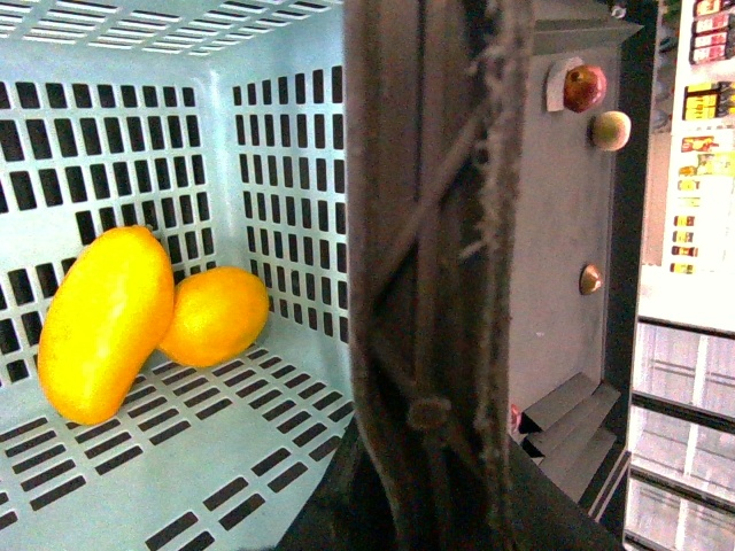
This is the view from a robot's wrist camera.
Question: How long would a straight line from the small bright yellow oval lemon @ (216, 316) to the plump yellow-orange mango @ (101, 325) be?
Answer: approximately 2.8 inches

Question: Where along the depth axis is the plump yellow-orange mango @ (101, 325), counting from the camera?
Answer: approximately 10.4 inches

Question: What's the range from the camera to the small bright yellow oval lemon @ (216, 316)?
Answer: approximately 12.4 inches

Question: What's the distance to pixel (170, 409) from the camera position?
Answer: approximately 11.7 inches

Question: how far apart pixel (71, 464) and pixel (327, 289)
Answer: approximately 7.1 inches

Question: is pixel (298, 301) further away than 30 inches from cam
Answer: nope

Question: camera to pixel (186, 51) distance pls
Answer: approximately 11.0 inches

